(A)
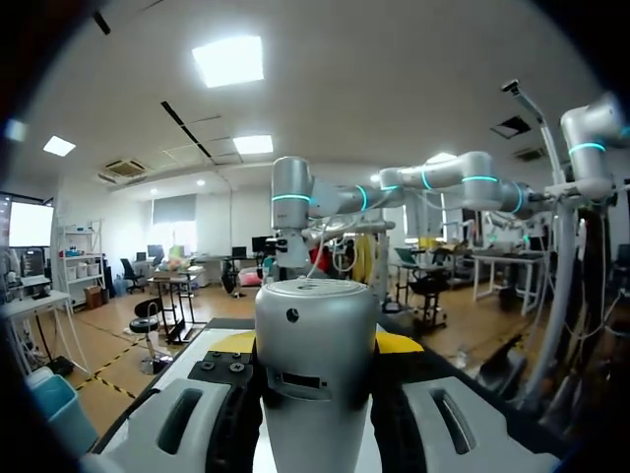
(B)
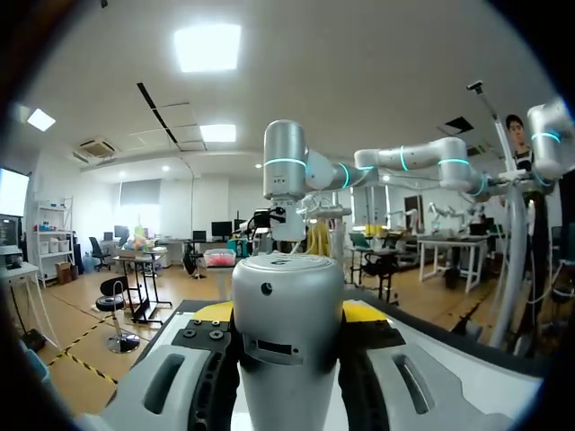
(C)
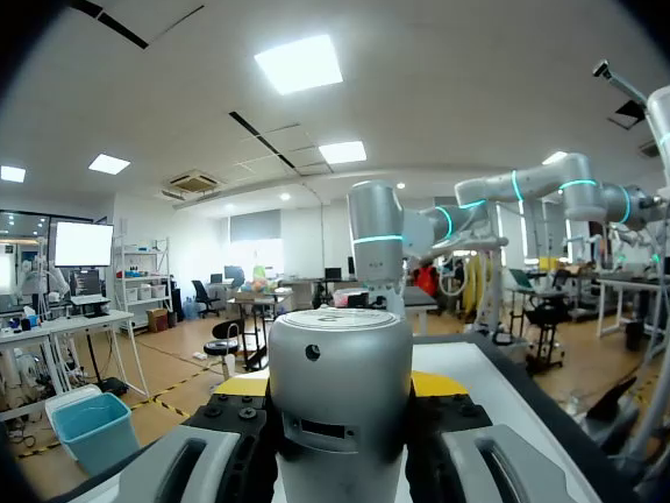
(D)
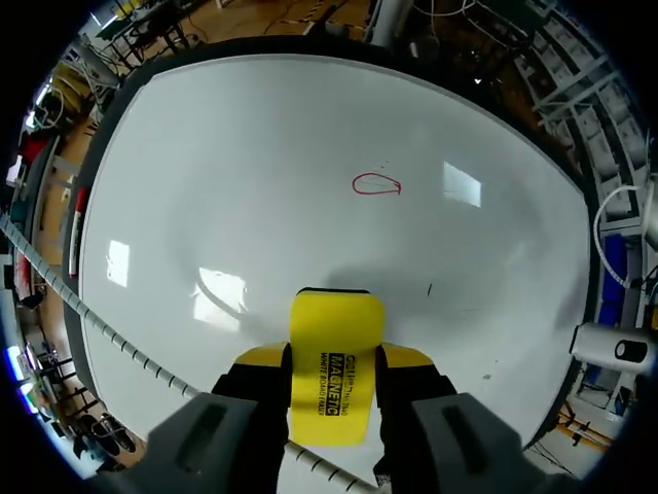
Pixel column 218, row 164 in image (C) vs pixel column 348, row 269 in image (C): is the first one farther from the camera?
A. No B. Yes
A

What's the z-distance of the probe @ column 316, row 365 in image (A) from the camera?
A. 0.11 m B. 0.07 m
B

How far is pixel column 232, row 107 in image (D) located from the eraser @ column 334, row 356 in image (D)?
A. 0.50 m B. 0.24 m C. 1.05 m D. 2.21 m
B

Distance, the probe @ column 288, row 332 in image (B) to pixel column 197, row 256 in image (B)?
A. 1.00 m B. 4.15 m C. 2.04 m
B

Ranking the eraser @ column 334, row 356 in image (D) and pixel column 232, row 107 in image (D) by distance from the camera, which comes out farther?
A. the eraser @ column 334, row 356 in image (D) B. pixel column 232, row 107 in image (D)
B

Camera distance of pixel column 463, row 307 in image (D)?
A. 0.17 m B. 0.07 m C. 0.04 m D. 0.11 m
A

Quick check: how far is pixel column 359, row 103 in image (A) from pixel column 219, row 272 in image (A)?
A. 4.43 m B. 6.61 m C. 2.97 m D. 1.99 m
A

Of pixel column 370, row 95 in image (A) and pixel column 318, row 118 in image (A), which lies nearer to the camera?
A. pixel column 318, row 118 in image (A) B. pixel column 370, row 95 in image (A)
B

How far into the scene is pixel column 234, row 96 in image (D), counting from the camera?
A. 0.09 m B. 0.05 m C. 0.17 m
C

